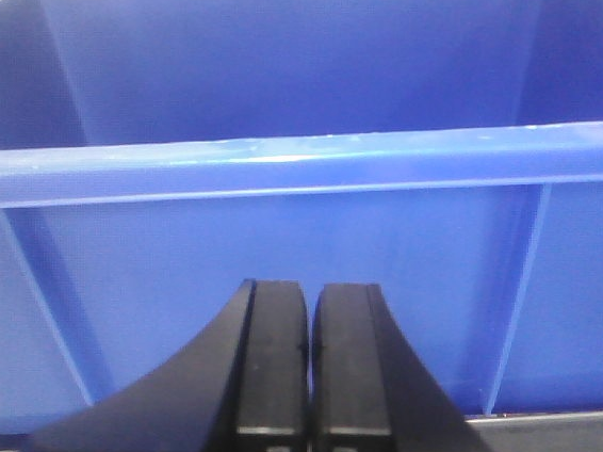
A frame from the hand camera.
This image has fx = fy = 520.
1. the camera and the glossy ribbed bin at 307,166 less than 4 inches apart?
nope
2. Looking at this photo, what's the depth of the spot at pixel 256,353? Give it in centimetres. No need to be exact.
approximately 9 centimetres
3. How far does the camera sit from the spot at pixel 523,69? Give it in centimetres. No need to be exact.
approximately 51 centimetres
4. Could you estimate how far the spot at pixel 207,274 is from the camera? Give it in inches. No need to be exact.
approximately 9 inches
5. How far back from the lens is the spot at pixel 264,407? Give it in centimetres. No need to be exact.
approximately 8 centimetres
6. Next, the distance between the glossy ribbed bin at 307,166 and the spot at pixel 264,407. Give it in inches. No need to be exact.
approximately 4 inches
